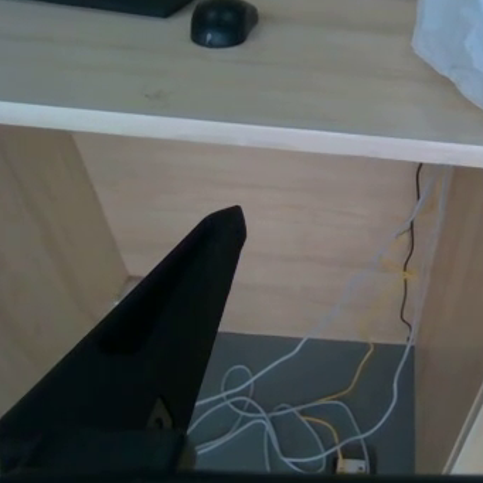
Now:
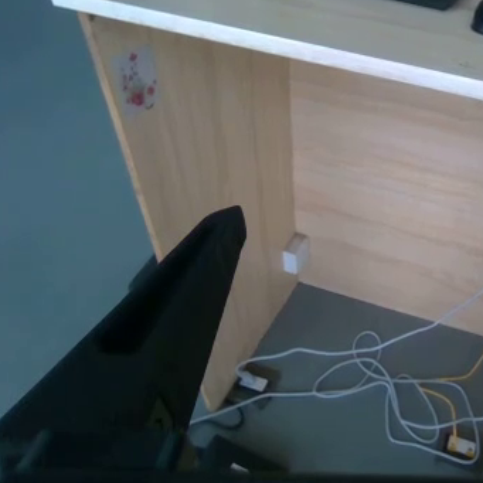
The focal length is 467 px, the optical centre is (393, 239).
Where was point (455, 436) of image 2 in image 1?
[342, 460]
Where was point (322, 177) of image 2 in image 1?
[137, 212]
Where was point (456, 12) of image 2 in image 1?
[182, 17]
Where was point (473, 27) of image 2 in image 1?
[192, 37]
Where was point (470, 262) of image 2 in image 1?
[327, 273]
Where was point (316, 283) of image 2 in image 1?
hidden
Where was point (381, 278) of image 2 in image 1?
[239, 305]
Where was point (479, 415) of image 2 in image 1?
[365, 430]
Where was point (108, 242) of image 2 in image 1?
out of view
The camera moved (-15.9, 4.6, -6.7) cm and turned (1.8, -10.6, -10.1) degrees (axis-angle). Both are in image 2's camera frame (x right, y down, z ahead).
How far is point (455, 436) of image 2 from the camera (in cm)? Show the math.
In image 1: (342, 460)
Lens distortion: small
With the camera's turn undone = (342, 460) rotated by (-1.8, 10.6, 10.1) degrees = (389, 471)
Disparity in x = 389 - 455 = -66 px
Pixels from centre = 389 - 393 = -4 px
Depth = (focal length · move right - pixels from centre · move ahead) / disparity = (467 · (-15.9) - (-4) · (-6.7)) / (-66) = (-7425.3 - 26.8) / (-66) = -7452.1 / (-66) = 112.9 cm
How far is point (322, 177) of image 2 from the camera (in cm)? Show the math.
In image 1: (137, 212)
Lens distortion: small
With the camera's turn undone = (137, 212) rotated by (-1.8, 10.6, 10.1) degrees = (247, 194)
Disparity in x = 247 - 322 = -75 px
Pixels from centre = 247 - 393 = -146 px
Depth = (focal length · move right - pixels from centre · move ahead) / disparity = (467 · (-15.9) - (-146) · (-6.7)) / (-75) = (-7425.3 - 978.2) / (-75) = -8403.5 / (-75) = 112.0 cm
